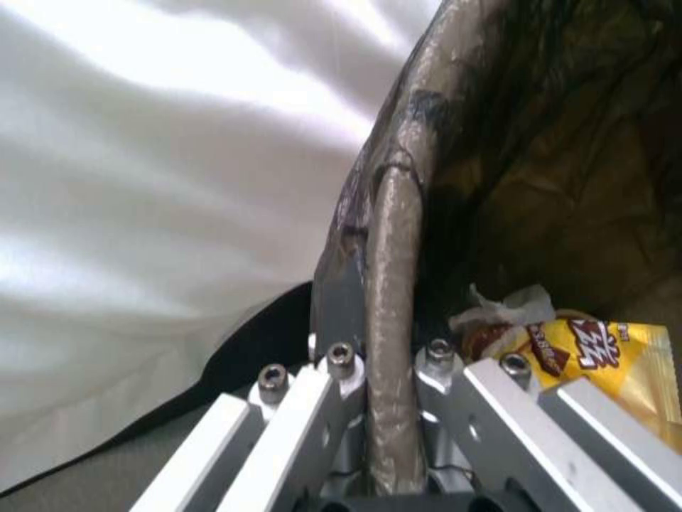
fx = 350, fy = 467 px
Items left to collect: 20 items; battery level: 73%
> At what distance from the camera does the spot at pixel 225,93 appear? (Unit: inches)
7.1 inches
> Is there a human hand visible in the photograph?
No, there is not.
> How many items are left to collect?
There are 20 items left to collect.
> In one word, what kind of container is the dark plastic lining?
Bin
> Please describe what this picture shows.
A metallic gripper is positioned around the rim of a bin lined with a dark, thin plastic bag, with a yellow and brown wrapper inside and a glossy white surface to the left.
